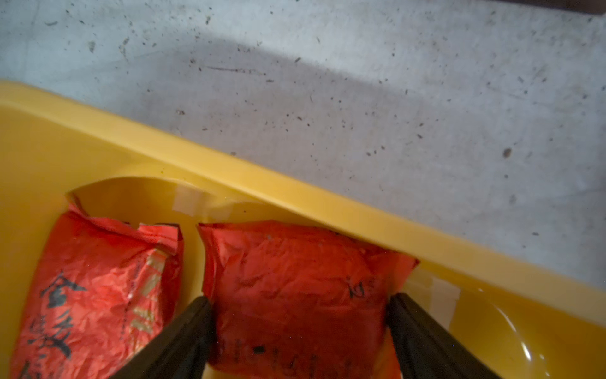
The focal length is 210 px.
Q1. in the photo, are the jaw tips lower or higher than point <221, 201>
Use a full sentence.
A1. The jaw tips are lower in the photo.

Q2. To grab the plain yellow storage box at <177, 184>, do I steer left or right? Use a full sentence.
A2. Horizontally, the plain yellow storage box at <177, 184> is offset from the gripper to the left.

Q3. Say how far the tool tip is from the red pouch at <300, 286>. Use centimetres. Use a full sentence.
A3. The separation between the fingertips and the red pouch at <300, 286> measures 2.3 cm.

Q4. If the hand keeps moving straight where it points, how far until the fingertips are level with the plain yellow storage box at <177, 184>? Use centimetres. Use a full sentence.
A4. Counting only the direction the gripper points, the plain yellow storage box at <177, 184> is ahead of the jaw tips by 3.4 cm.

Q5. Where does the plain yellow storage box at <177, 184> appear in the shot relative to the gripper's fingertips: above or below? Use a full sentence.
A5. In the shot, the plain yellow storage box at <177, 184> is above the gripper's fingertips.

